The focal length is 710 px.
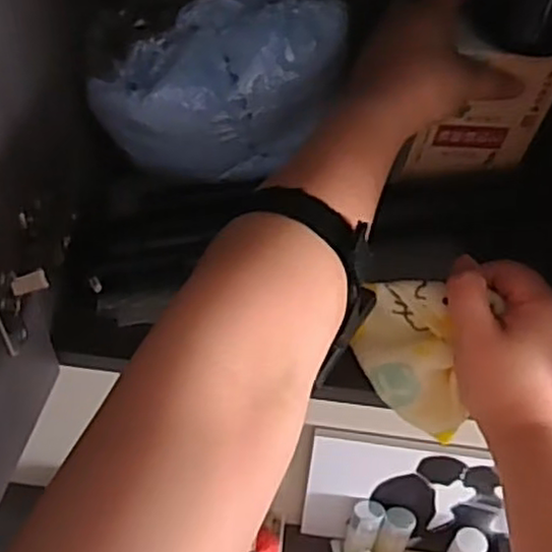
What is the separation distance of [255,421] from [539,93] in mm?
335

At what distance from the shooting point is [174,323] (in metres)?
0.29

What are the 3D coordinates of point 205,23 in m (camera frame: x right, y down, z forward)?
(-0.046, -0.162, 0.463)

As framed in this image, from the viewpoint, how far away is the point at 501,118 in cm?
51.3

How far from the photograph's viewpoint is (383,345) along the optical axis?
456mm

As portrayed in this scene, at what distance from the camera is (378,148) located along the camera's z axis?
0.39 m

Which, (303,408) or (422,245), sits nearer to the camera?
(303,408)

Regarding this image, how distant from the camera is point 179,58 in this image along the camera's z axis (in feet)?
1.51

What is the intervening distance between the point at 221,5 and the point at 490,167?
9.13 inches

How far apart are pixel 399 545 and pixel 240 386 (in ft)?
3.08

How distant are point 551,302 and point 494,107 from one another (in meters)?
0.16

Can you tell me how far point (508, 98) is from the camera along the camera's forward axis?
0.48 meters

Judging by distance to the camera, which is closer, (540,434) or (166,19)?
(540,434)

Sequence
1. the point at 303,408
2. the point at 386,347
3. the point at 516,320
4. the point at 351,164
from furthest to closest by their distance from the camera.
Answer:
the point at 386,347 > the point at 516,320 > the point at 351,164 > the point at 303,408

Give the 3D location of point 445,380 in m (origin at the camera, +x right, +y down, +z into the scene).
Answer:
(0.105, 0.065, 0.443)

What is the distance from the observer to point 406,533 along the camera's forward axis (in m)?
1.10

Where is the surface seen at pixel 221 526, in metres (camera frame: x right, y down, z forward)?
(-0.020, 0.090, 0.250)

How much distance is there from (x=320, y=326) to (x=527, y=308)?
0.15 meters

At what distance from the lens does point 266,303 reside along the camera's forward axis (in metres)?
0.31

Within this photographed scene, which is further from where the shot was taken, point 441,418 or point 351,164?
point 441,418

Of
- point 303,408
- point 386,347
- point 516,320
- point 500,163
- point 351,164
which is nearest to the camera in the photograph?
point 303,408

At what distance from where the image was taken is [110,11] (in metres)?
0.50

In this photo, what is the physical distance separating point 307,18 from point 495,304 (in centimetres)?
21.4
